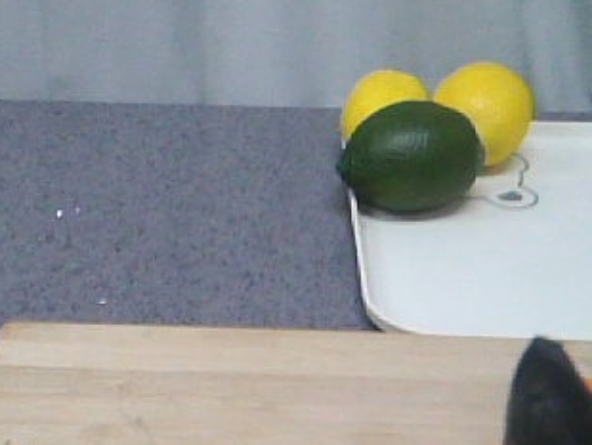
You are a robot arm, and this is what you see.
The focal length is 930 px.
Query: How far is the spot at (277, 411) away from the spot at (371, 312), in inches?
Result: 3.8 inches
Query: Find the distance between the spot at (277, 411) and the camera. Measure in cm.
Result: 40.4 centimetres
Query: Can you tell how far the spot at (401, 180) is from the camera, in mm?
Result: 568 millimetres
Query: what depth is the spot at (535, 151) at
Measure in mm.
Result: 693 millimetres
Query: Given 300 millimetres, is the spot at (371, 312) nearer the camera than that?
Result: no
